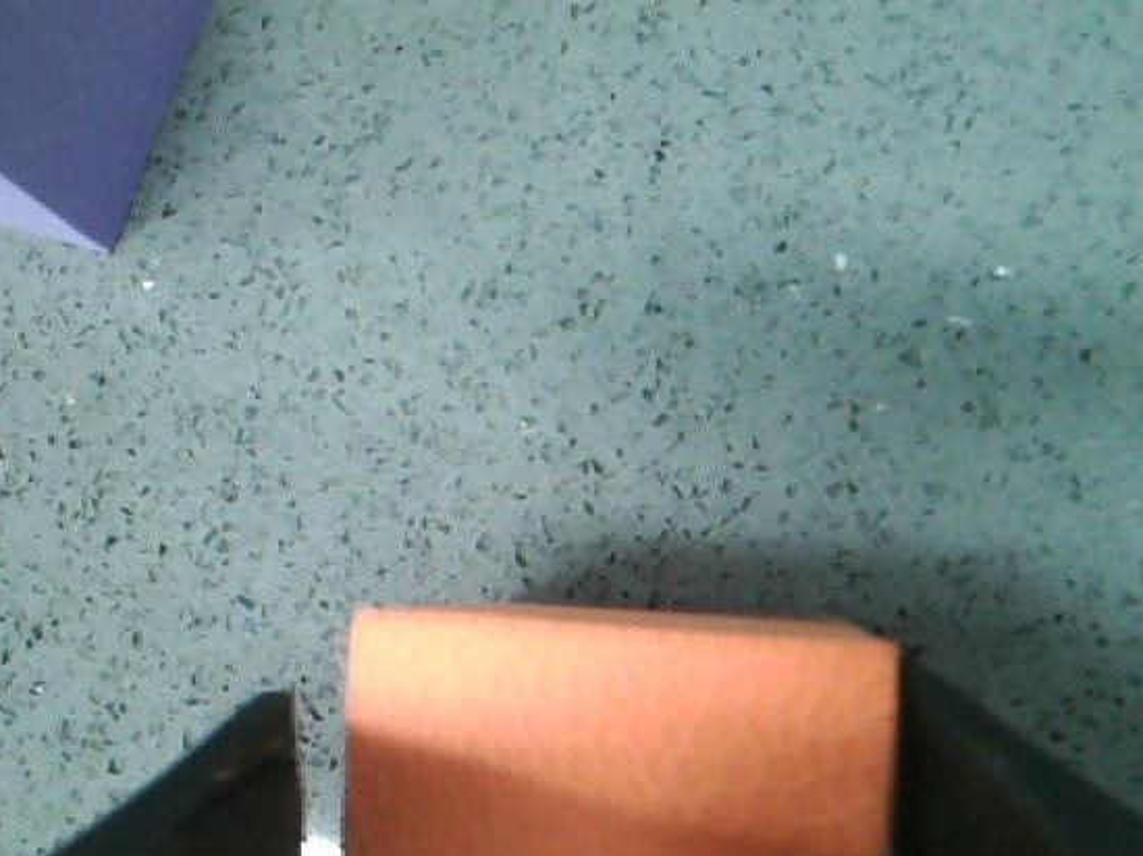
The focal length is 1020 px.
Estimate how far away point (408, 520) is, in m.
0.187
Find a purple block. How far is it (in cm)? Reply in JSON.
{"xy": [40, 94], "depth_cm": 17.2}
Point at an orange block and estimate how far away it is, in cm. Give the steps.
Location: (607, 800)
Opposite edges: (348, 801), (888, 801)
Apparent span = 888 - 348 = 540 px
Real span ≈ 5.8 cm
Depth = focal length · real span / apparent span = 1020 · 5.8 / 540 = 11.0 cm
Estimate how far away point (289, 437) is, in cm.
19.3
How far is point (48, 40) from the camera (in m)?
0.169
